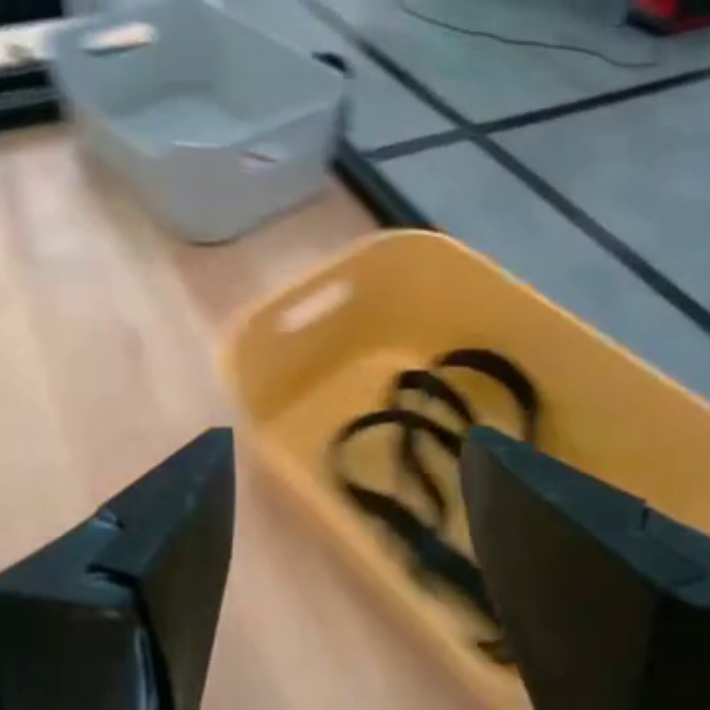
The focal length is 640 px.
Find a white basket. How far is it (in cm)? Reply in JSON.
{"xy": [208, 105], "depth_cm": 54.1}
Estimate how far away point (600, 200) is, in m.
1.877
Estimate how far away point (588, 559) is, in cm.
6.8
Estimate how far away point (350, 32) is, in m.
2.553
